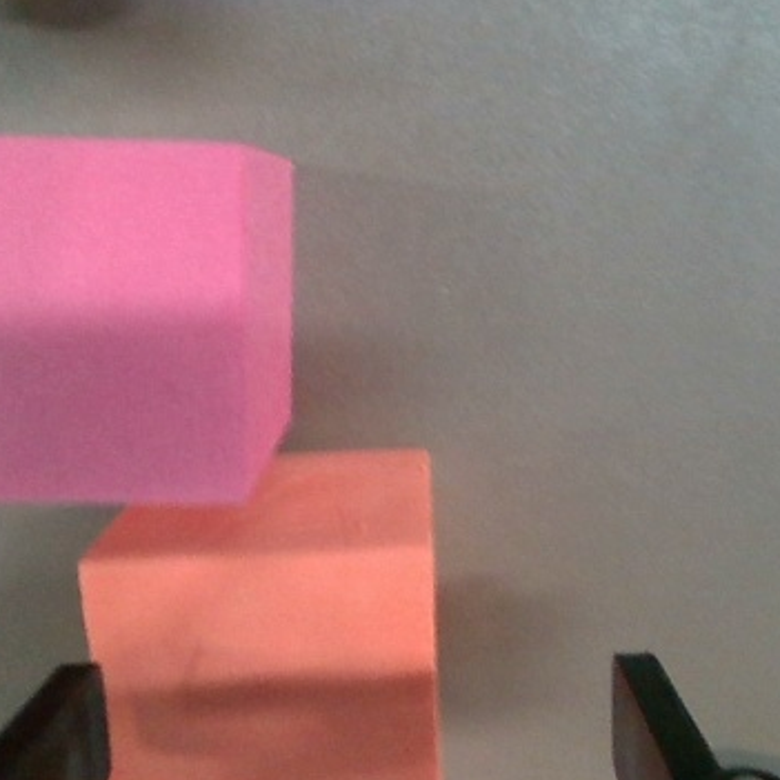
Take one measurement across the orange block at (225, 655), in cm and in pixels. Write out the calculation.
Real size ~ 5.9 cm
Edge pixels: (101, 666), (436, 639)
Apparent size = sqrt((436 - 101)**2 + (666 - 639)**2) = 336 px
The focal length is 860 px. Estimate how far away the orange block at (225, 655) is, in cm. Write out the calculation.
Distance from the camera = focal length * real size / apparent size = 860 * 5.9 / 336 = 15.1 cm
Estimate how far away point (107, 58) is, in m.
0.188
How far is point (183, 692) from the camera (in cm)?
15.3
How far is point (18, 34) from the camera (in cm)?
18.7
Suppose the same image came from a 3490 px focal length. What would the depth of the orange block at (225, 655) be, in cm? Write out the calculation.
Distance from the camera = focal length * real size / apparent size = 3490 * 5.9 / 336 = 61.3 cm
